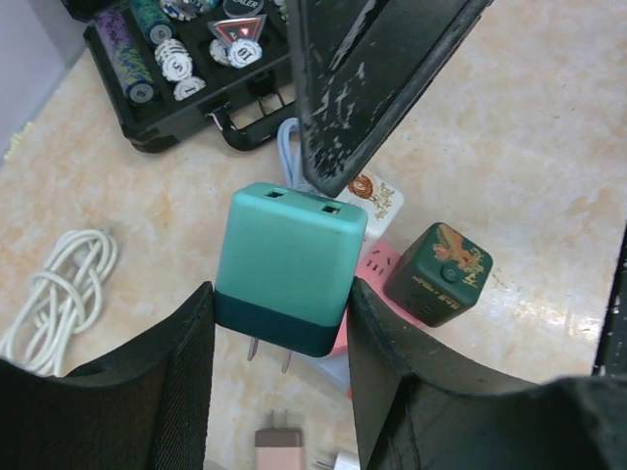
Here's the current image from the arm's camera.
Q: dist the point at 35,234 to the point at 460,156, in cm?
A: roughly 50.2 cm
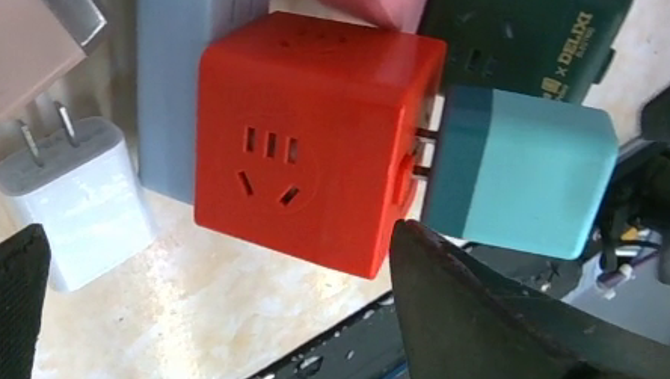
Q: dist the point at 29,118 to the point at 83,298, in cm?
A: roughly 8.1 cm
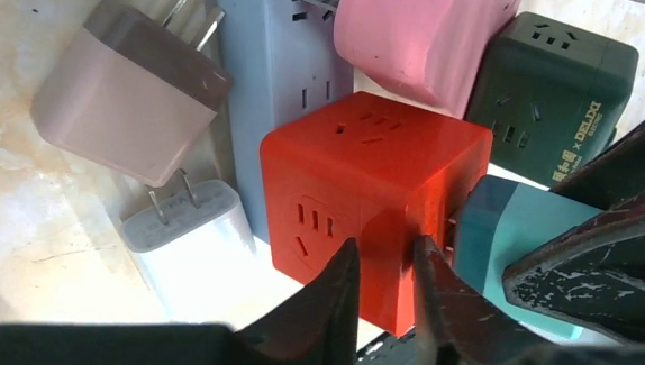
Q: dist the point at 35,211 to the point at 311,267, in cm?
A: roughly 9.3 cm
